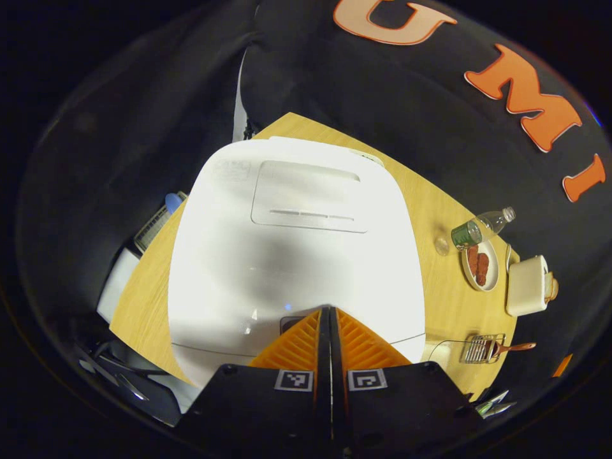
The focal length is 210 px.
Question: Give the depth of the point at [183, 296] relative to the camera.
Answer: It's about 12.0 cm away.

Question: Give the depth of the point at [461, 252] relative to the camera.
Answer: It's about 43.5 cm away.

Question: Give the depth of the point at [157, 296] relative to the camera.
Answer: It's about 27.6 cm away.

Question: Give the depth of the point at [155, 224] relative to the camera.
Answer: It's about 94.4 cm away.

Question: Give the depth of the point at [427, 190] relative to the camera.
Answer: It's about 51.3 cm away.

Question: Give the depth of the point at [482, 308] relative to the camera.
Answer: It's about 37.0 cm away.

